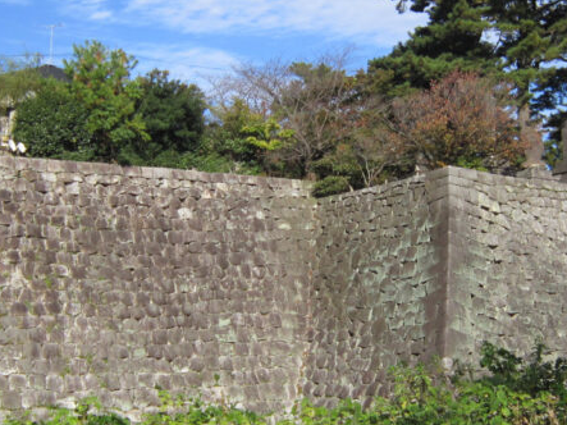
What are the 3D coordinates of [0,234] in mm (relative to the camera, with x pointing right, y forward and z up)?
(-3767, 10507, -294)

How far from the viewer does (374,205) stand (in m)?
12.2

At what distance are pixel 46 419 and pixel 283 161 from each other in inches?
508

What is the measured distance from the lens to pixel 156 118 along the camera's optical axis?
21606 millimetres

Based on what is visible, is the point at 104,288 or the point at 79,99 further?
the point at 79,99

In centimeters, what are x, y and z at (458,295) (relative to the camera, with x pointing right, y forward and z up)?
(235, 1051, -110)

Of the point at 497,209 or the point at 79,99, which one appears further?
the point at 79,99

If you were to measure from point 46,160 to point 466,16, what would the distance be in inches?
638

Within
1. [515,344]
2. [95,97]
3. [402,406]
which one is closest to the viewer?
[402,406]

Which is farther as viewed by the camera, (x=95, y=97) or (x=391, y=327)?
(x=95, y=97)

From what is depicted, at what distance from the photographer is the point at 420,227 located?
11.3 m

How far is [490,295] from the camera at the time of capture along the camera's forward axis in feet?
35.6

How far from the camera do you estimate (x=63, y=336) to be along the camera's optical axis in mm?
10538

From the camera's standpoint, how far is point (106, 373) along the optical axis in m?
10.7

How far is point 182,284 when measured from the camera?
11.7 metres

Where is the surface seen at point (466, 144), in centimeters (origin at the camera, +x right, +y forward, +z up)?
(447, 1904, 168)

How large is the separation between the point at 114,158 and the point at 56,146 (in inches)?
67.3

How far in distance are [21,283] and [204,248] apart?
2.76m

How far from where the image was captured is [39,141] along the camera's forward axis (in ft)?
65.1

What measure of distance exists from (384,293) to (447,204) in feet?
5.60

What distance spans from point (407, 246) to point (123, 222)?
4.15 metres

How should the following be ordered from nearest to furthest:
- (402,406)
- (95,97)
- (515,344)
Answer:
(402,406), (515,344), (95,97)

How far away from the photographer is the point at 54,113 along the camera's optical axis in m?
20.0
